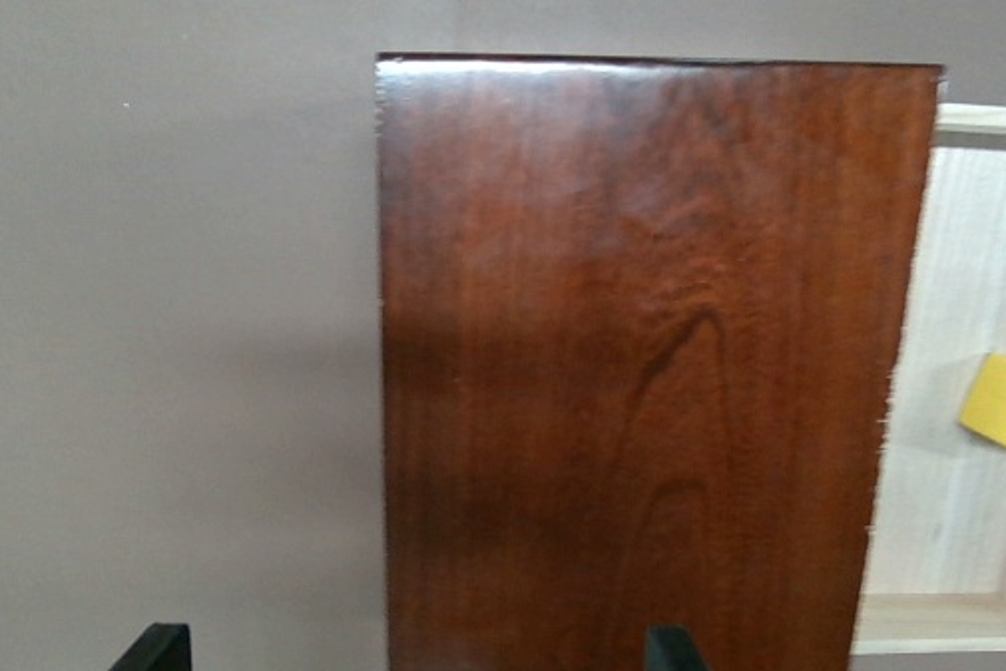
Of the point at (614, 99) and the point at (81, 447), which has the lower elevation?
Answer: It's the point at (81, 447).
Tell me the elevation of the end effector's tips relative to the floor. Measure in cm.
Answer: The tips are 43.0 cm up.
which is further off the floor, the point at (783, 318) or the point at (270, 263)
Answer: It's the point at (783, 318).
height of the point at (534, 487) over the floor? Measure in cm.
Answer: It's 20.9 cm up.
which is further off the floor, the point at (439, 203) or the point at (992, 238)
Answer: The point at (439, 203) is higher.
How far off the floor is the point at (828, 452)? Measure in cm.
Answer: It's 20.9 cm up.
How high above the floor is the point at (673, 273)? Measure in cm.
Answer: Its height is 21.0 cm.
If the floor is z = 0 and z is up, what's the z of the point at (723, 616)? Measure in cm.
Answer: Its height is 20.9 cm.
